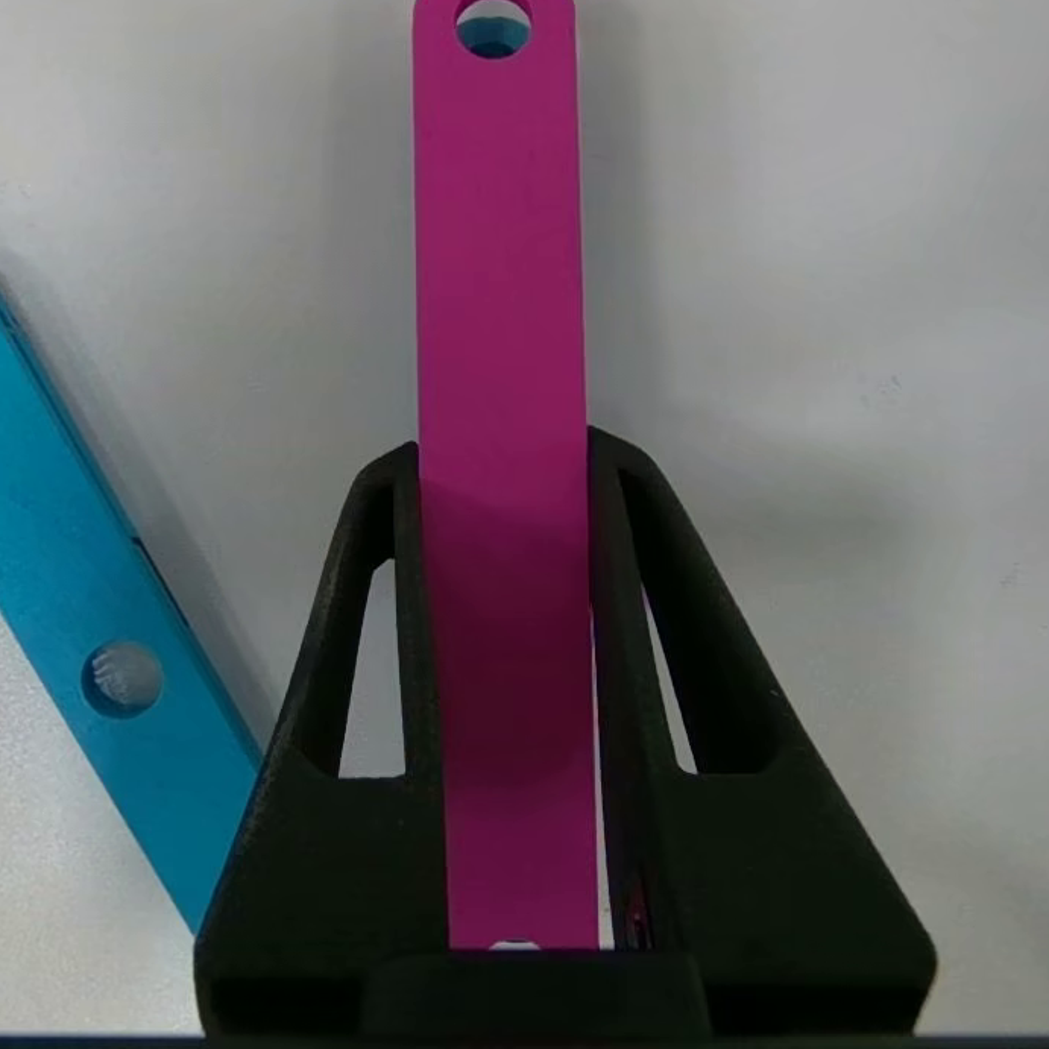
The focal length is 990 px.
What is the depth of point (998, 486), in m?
0.139
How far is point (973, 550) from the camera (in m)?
0.139
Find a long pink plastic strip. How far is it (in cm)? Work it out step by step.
Position in the image: (500, 246)
Edge pixels: (419, 454), (586, 450)
Span in the image = √((586 − 419)² + (454 − 450)²) = 167 px
Physical span ≈ 2.0 cm
Depth = focal length × physical span ÷ span in the image = 990 × 2.0 ÷ 167 = 11.9 cm
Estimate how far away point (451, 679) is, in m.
0.117
